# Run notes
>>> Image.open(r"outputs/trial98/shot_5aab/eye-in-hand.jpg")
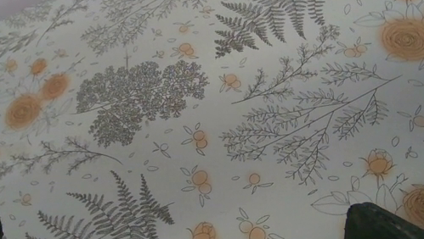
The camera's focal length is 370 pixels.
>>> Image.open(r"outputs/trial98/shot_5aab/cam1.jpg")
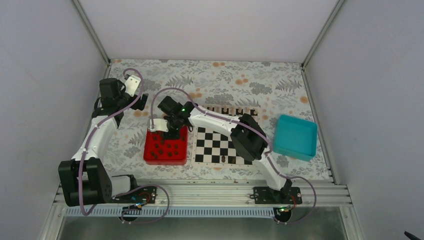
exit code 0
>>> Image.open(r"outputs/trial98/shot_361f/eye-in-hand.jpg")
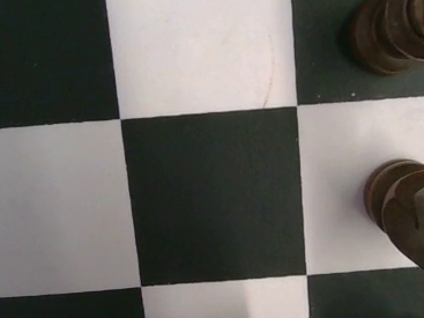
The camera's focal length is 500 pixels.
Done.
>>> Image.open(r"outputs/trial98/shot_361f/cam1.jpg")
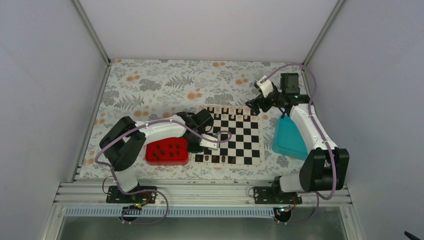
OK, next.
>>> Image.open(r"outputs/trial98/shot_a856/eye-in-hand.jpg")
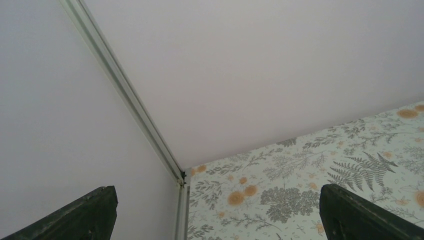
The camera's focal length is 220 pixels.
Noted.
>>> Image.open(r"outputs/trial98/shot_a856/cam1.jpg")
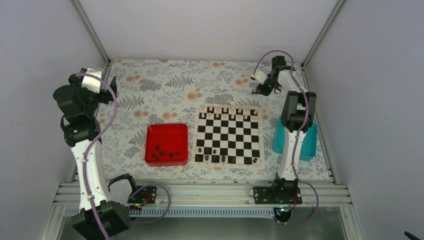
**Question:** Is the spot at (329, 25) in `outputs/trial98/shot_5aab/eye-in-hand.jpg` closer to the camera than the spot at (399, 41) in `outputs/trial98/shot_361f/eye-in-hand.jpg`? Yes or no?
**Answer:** No

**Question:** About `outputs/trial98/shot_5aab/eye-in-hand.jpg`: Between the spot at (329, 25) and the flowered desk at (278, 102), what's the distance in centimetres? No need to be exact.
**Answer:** 9

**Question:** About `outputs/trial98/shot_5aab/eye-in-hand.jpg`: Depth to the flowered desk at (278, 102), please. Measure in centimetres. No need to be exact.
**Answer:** 32

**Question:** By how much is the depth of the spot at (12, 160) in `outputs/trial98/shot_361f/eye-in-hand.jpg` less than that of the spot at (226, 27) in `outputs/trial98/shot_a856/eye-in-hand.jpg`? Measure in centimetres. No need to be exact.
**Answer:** 37

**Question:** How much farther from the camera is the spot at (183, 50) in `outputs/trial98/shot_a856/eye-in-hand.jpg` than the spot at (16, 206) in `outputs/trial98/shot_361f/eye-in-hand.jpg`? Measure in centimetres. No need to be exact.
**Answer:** 39

